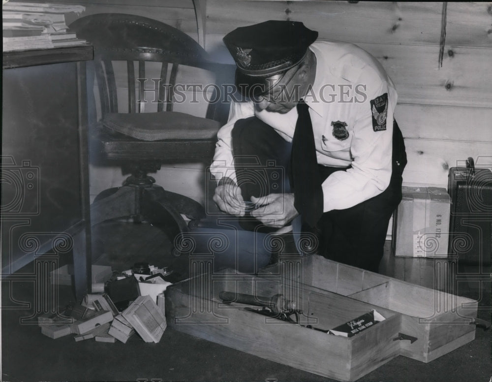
Prompt: Please estimate how far the eyeglasses @ (278, 86) lies from the shirt sleeve @ (365, 153). Tell me briefly.
Response: Approximately 34 cm.

Prompt: From this vantage point, how far off is the dark trousers @ (334, 224)? Tell me briefly.
Response: The dark trousers @ (334, 224) sits about 270 cm away.

Prompt: Along the viewing direction, how far away is the shirt sleeve @ (365, 153)? Tell me briefly.
Response: The depth is 244 cm.

Prompt: distance from camera to the eyeglasses @ (278, 86)? Tell me briefly.
Response: Depth: 235 cm.

Prompt: Could you work out the distance between the dark trousers @ (334, 224) and the cardboard box @ (422, 223)? Tell me briefly.
Response: Looks like 40 cm.

Prompt: how far away is point (20, 280) from the camera in this shot
Tell me briefly.
Response: It's roughly 259 cm from the lens.

